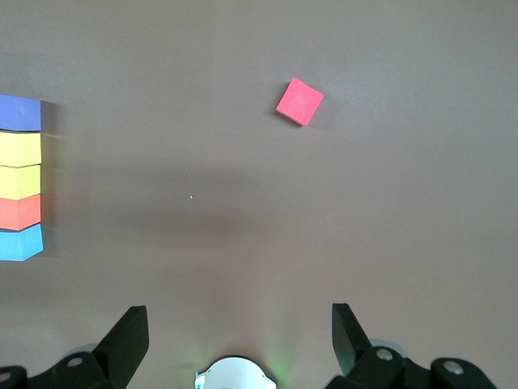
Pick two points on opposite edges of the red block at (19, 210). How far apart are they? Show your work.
Physical size ≈ 5.9 cm
Endpoints: (19, 199), (20, 229)
Apparent size = √((20 - 19)² + (229 - 199)²) = 30 px
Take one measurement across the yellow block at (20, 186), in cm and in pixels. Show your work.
Physical size ≈ 5.9 cm
Endpoints: (20, 168), (20, 198)
Apparent size = 198 - 168 = 30 px
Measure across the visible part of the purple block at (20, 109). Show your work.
Physical size ≈ 5.9 cm
Endpoints: (20, 97), (20, 130)
Apparent size = 130 - 97 = 33 px
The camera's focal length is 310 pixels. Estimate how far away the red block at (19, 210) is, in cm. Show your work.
Distance = focal length × physical size / apparent size = 310 × 5.9 / 30 = 61.0 cm
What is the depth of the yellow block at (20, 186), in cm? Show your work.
Distance = focal length × physical size / apparent size = 310 × 5.9 / 30 = 61.0 cm
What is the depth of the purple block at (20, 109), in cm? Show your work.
Distance = focal length × physical size / apparent size = 310 × 5.9 / 33 = 55.4 cm
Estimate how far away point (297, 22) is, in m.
0.559
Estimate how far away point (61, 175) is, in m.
0.637
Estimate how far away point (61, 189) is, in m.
0.643
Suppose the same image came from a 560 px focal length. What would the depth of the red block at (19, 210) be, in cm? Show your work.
Distance = focal length × physical size / apparent size = 560 × 5.9 / 30 = 110.1 cm
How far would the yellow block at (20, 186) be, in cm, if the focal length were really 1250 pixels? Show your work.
Distance = focal length × physical size / apparent size = 1250 × 5.9 / 30 = 245.8 cm
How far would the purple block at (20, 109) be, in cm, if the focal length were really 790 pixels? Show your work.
Distance = focal length × physical size / apparent size = 790 × 5.9 / 33 = 141.2 cm
